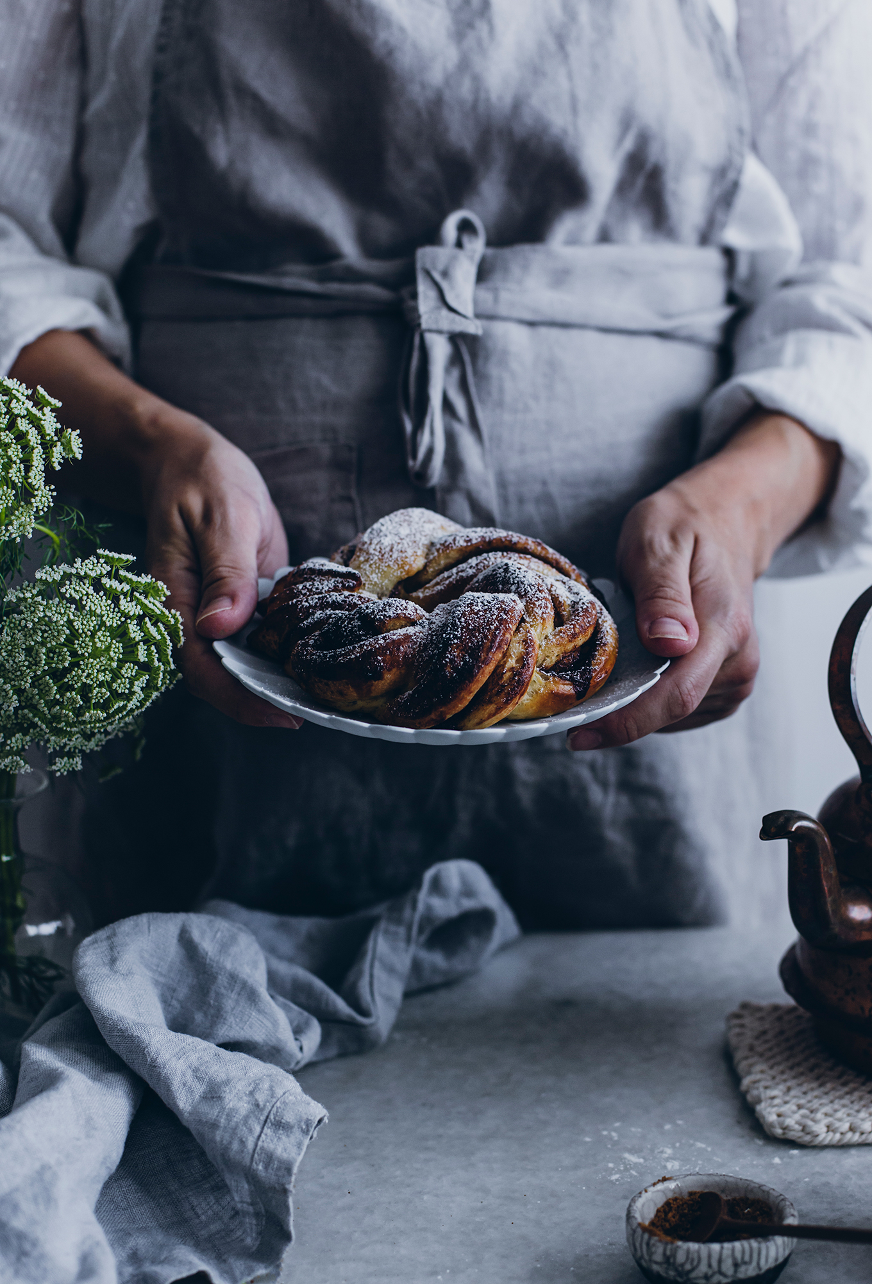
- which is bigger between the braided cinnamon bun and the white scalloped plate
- It's the white scalloped plate.
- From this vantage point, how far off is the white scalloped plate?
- It's roughly 682 millimetres from the lens.
